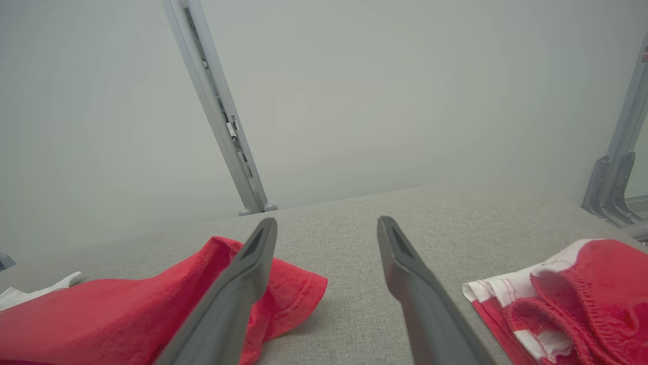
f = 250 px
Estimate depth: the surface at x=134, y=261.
37.3 centimetres
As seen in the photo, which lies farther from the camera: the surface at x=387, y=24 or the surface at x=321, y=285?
the surface at x=387, y=24
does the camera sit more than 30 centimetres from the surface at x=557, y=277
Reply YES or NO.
NO
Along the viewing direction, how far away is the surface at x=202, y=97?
60.5 centimetres
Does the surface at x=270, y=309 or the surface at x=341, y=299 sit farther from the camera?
the surface at x=341, y=299
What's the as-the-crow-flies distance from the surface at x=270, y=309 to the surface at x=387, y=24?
59.7 centimetres
